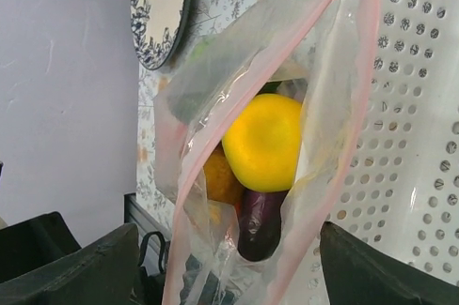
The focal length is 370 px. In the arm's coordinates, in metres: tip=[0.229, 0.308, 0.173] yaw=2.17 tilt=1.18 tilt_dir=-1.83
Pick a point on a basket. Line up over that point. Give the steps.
Basket: pixel (440, 178)
Where the gripper would land: (439, 203)
Error right in the image ~ 0.000 m
Error up in the image ~ 0.016 m
Image right, in the arm's axes = (cos(yaw), sin(yaw)) = (cos(2.17), sin(2.17)) = (-0.564, 0.826)
Image up, in the arm's axes = (-sin(yaw), cos(yaw)) = (-0.826, -0.564)
Move = error right * image right + error up * image up = 0.000 * (-0.564, 0.826) + 0.016 * (-0.826, -0.564) = (-0.013, -0.009) m
Target = tip + move = (0.229, 0.308) + (-0.013, -0.009) = (0.216, 0.299) m
Length of the move = sqrt((-0.013)**2 + (-0.009)**2) = 0.016 m
Already lined up (within 0.02 m)? 0.016 < 0.02, so yes
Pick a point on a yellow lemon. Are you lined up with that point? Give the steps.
Yellow lemon: pixel (262, 141)
Where the gripper would land: (439, 203)
Error right in the image ~ -0.089 m
Error up in the image ~ 0.039 m
Image right, in the arm's axes = (cos(yaw), sin(yaw)) = (cos(2.17), sin(2.17)) = (-0.564, 0.826)
Image up, in the arm's axes = (-sin(yaw), cos(yaw)) = (-0.826, -0.564)
Move = error right * image right + error up * image up = -0.089 * (-0.564, 0.826) + 0.039 * (-0.826, -0.564) = (0.018, -0.096) m
Target = tip + move = (0.229, 0.308) + (0.018, -0.096) = (0.247, 0.212) m
Length of the move = sqrt(0.018**2 + (-0.096)**2) = 0.098 m
Lined up (within 0.02 m)? 0.098 >= 0.02, so no
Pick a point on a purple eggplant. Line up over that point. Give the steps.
Purple eggplant: pixel (261, 223)
Where the gripper would land: (439, 203)
Error right in the image ~ -0.127 m
Error up in the image ~ -0.030 m
Image right, in the arm's axes = (cos(yaw), sin(yaw)) = (cos(2.17), sin(2.17)) = (-0.564, 0.826)
Image up, in the arm's axes = (-sin(yaw), cos(yaw)) = (-0.826, -0.564)
Move = error right * image right + error up * image up = -0.127 * (-0.564, 0.826) + (-0.030) * (-0.826, -0.564) = (0.096, -0.088) m
Target = tip + move = (0.229, 0.308) + (0.096, -0.088) = (0.325, 0.220) m
Length of the move = sqrt(0.096**2 + (-0.088)**2) = 0.130 m
Already lined up (within 0.02 m)? 0.130 >= 0.02, so no
